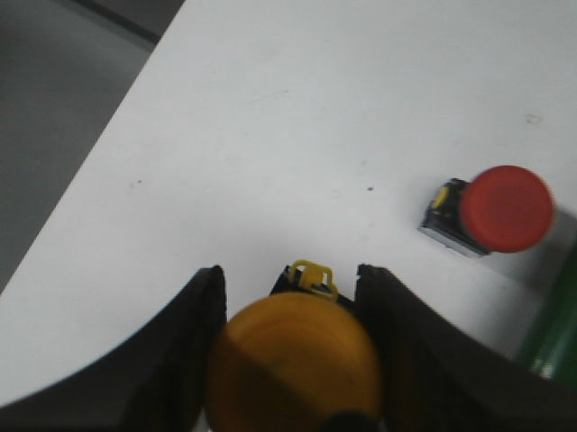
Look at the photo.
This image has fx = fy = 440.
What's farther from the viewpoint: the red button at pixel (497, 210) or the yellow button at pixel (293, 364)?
The red button
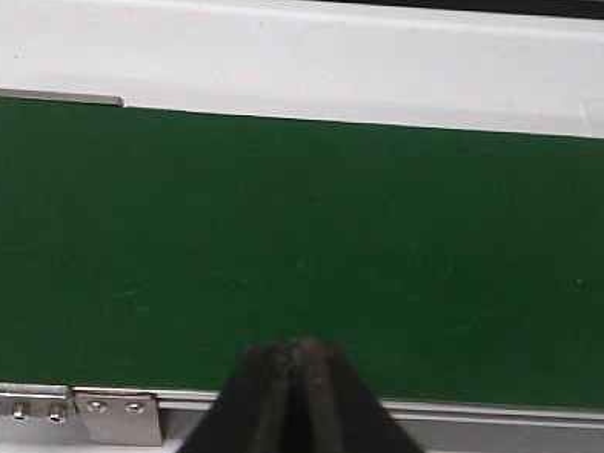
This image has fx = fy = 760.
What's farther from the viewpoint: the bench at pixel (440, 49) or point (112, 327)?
The bench at pixel (440, 49)
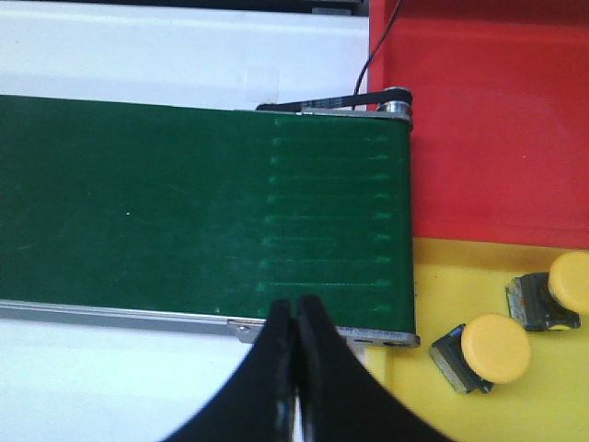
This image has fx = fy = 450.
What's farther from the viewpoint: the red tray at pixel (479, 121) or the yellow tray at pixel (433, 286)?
The red tray
